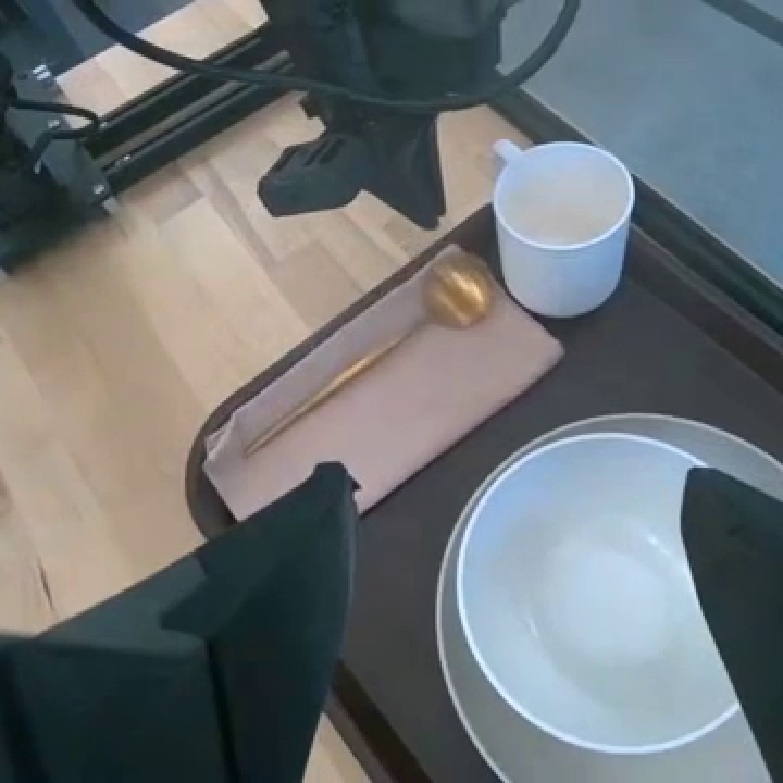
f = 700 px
Sideways and up-down adjustment to point the claw at the white bowl at pixel (594, 601) (centimetres)?
6.9 cm to the right, 18.8 cm down.

Is the gold spoon at pixel (460, 292) left or right of the gripper, and by how much (centimetres)?
0.3 cm to the left.

What's the forward offset of the gold spoon at pixel (460, 292) from the fingertips along the tool axis (centimetres)?
39.7 cm.

Give the depth of the white bowl at pixel (594, 601) relative to the camera. (in centimetres)
38.3 cm.

